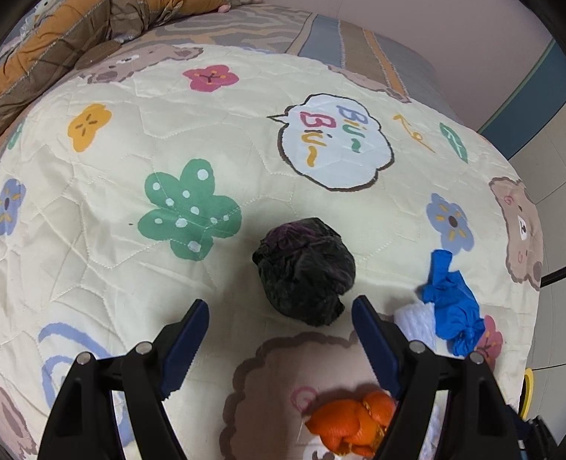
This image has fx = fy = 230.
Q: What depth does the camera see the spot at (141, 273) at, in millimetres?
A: 152
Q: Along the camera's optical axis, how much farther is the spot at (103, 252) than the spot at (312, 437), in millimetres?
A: 29
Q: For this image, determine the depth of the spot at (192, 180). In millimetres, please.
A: 185
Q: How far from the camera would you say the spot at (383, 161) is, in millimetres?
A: 243
